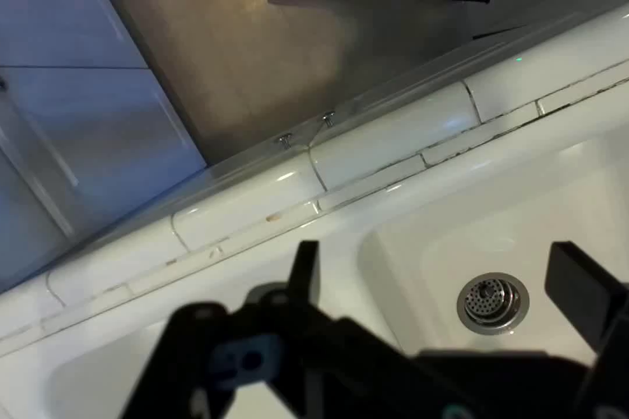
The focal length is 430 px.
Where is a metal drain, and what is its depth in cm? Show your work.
Location: (495, 297)
Edge pixels: (457, 303), (529, 303)
Apparent size = 529 − 457 = 72 px
Physical size ≈ 11.3 cm
Depth = focal length × physical size ÷ apparent size = 430 × 11.3 ÷ 72 = 67.5 cm
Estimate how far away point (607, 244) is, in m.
0.630
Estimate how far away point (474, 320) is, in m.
0.691
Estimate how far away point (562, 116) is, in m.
0.365
